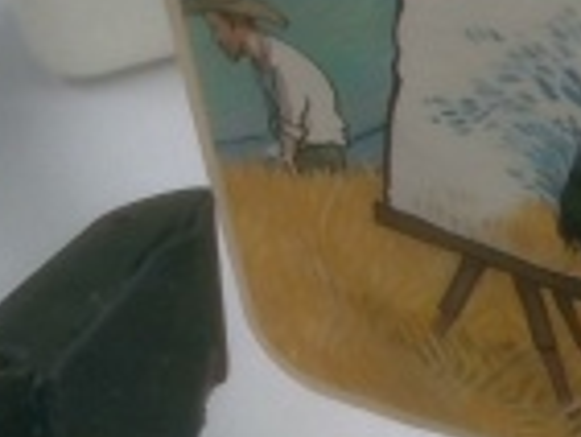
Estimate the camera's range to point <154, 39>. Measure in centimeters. That's 32.0 cm.
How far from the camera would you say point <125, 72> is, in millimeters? 333 mm.
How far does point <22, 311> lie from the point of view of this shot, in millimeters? Somewhere near 81 mm.
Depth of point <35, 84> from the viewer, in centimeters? Approximately 33.4 cm.
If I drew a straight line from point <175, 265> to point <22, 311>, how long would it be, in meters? Just about 0.016 m.
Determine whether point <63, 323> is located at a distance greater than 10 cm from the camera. No.
